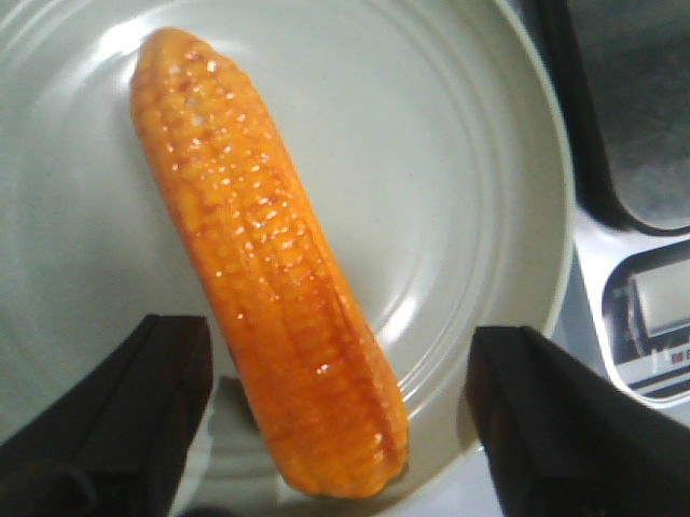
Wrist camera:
The estimated width of the orange-yellow corn is 3.3 cm.
The estimated depth of the black-topped kitchen scale from the camera is 16.2 cm.
In terms of distance to the camera, between the orange-yellow corn and the pale green plate the larger belongs to the pale green plate.
The object referred to as the orange-yellow corn is roughly 13.4 cm long.
